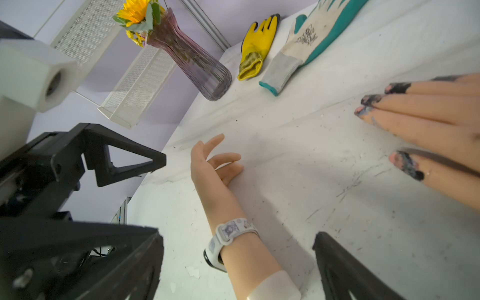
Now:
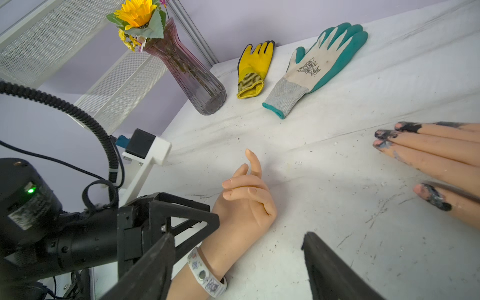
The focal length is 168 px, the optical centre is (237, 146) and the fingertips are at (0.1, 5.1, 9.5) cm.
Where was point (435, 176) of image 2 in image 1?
[412, 141]
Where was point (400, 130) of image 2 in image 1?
[389, 93]
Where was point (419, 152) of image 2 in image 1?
[398, 115]
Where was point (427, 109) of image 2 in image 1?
[430, 64]
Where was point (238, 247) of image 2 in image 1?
[215, 218]
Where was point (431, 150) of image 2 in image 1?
[410, 112]
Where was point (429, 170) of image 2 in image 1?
[405, 135]
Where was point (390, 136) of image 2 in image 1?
[374, 101]
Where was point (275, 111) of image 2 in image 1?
[270, 89]
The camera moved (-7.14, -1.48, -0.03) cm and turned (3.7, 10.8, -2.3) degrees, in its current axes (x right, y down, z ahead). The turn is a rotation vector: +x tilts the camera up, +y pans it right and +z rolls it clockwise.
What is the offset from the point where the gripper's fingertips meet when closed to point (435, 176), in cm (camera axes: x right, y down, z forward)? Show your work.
In image 1: (412, 141)
Lens distortion: small
With the camera's turn undone = (412, 141) rotated by (-3.7, -10.8, 2.3) degrees = (356, 157)
Parallax in x = 356 - 435 = -79 px
Pixels from centre = 356 - 237 = 119 px
Depth = (focal length * move right - pixels from centre * move ahead) / parallax = (168 * (-7.14) - 119 * (-0.03)) / (-79) = (-1199.52 - (-3.57)) / (-79) = -1195.95 / (-79) = 15.1 cm
Right of the camera ~ 17.9 cm
Down from the camera ~ 2.5 cm
From the fingertips = (right, down, depth) - fingertips = (17.9, 2.5, 15.1) - (0.1, 5.1, 9.5) = (17.8, -2.6, 5.6) cm
Is that point where the fingertips would close? no
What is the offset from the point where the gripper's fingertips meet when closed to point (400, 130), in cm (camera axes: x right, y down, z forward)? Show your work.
In image 1: (389, 93)
Lens distortion: small
With the camera's turn undone = (389, 93) rotated by (-3.7, -10.8, 2.3) degrees = (339, 115)
Parallax in x = 339 - 400 = -61 px
Pixels from centre = 339 - 237 = 102 px
Depth = (focal length * move right - pixels from centre * move ahead) / parallax = (168 * (-7.14) - 102 * (-0.03)) / (-61) = (-1199.52 - (-3.06)) / (-61) = -1196.46 / (-61) = 19.6 cm
Right of the camera ~ 19.1 cm
Down from the camera ~ -1.7 cm
From the fingertips = (right, down, depth) - fingertips = (19.1, -1.7, 19.6) - (0.1, 5.1, 9.5) = (19.0, -6.8, 10.1) cm
Is that point where the fingertips would close? no
